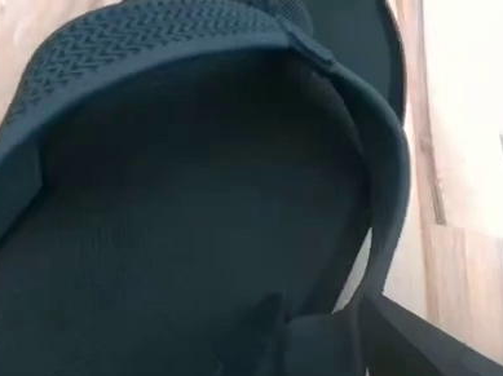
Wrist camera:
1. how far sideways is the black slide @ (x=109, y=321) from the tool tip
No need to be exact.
Probably 5 centimetres to the left.
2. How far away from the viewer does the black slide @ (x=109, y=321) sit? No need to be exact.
It's about 10 centimetres away.
